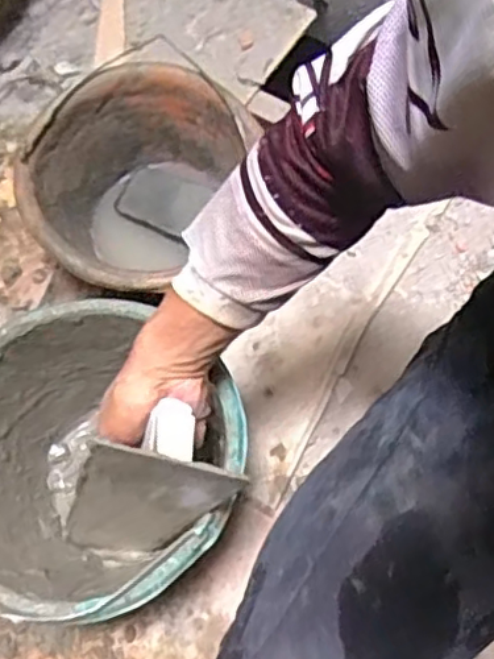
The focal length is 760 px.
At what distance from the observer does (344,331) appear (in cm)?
88.2

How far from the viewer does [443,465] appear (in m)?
0.517

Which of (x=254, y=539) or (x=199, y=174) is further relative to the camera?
(x=199, y=174)

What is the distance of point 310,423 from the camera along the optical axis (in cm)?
83.7

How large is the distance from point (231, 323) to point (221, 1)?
28.02 inches

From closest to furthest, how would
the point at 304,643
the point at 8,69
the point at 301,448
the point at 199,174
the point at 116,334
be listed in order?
1. the point at 304,643
2. the point at 116,334
3. the point at 301,448
4. the point at 199,174
5. the point at 8,69

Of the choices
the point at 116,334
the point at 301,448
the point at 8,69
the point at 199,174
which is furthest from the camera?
the point at 8,69

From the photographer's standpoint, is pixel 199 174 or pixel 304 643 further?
pixel 199 174

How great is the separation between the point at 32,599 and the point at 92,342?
0.792 feet

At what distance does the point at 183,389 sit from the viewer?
1.982 feet

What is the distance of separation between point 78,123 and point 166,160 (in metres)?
0.117

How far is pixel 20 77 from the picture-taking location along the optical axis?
1.097 metres

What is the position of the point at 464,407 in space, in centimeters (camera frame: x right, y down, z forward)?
(15.8, 5.7, 53.6)

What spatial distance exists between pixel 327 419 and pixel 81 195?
14.85 inches

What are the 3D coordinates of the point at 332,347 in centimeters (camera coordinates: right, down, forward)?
(9.9, 2.1, 87.2)

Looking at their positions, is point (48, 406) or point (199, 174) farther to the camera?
point (199, 174)

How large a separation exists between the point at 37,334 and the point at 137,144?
0.315 metres

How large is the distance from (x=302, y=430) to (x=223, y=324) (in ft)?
0.980

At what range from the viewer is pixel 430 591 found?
0.495 m

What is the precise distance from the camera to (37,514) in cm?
78.8

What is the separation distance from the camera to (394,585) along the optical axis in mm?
493

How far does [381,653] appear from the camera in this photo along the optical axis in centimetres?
48.5

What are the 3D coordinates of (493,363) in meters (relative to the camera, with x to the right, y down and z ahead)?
(0.181, 0.025, 0.543)
